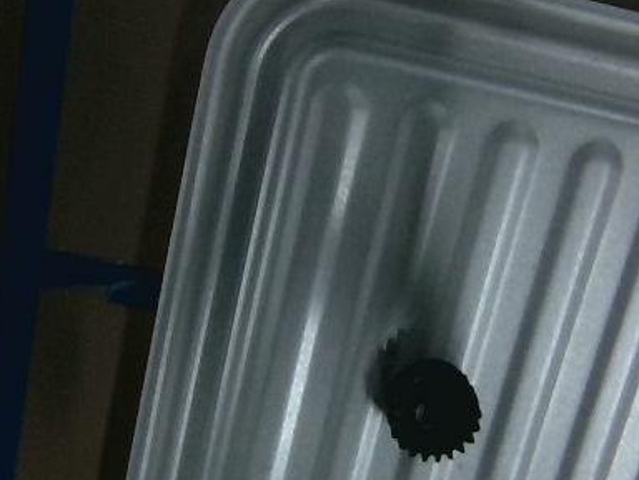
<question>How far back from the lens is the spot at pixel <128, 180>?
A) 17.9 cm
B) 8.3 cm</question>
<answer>A</answer>
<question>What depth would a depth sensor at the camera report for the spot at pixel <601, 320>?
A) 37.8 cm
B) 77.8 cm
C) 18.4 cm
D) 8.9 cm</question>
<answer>C</answer>
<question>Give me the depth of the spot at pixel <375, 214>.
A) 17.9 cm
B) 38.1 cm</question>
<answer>A</answer>
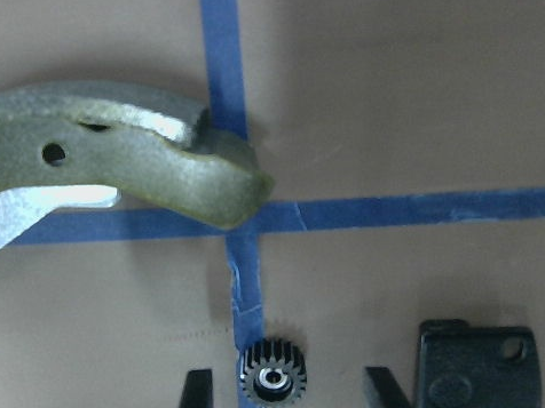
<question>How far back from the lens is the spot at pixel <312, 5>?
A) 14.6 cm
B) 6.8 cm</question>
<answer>A</answer>
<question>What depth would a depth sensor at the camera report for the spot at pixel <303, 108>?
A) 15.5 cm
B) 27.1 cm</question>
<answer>A</answer>
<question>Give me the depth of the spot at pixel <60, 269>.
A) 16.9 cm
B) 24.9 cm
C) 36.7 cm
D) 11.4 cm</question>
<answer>A</answer>
